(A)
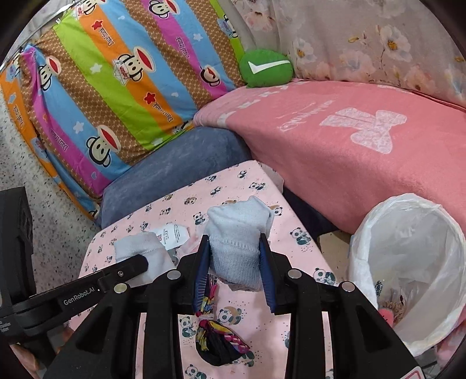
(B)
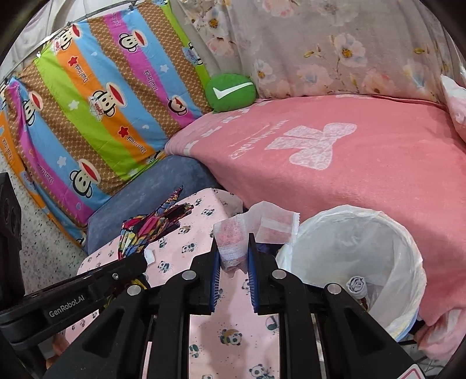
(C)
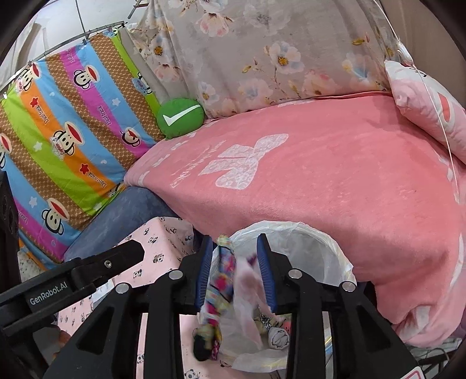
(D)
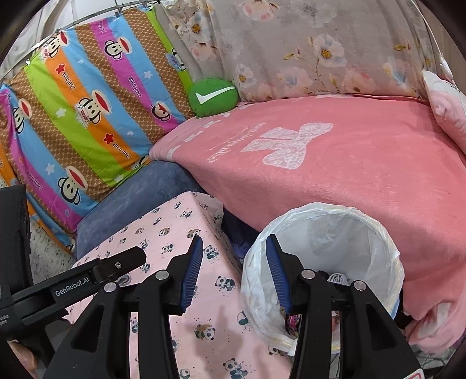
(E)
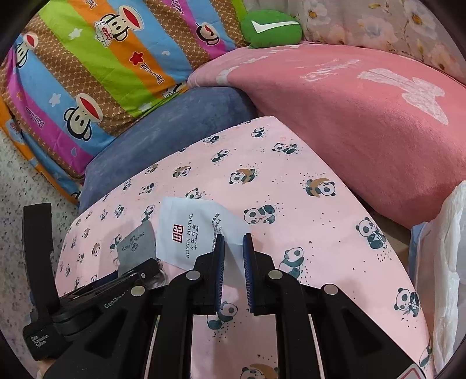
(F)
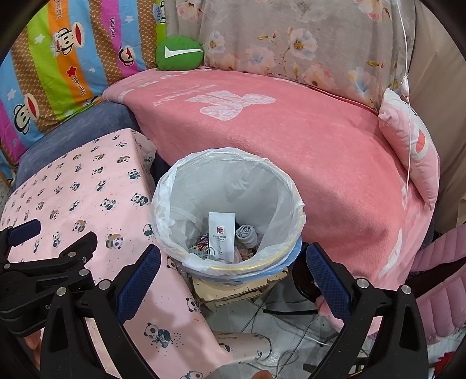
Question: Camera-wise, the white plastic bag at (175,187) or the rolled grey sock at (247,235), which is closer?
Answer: The white plastic bag.

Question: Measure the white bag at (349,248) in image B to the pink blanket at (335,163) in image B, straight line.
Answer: Estimated: 192 millimeters.

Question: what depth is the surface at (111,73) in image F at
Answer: I'd say 738 millimeters.

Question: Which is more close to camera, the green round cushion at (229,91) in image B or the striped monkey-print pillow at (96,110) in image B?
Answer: The striped monkey-print pillow is closest.

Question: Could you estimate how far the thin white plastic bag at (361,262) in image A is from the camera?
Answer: 179 millimeters, roughly.

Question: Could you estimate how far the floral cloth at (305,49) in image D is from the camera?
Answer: 600 millimeters, roughly.

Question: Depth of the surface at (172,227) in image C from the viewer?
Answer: Depth: 630 millimeters.

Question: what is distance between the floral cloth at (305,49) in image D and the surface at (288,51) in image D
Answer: Around 98 millimeters, point to point.

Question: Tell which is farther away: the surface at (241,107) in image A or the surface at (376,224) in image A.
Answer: The more distant is the surface at (241,107) in image A.

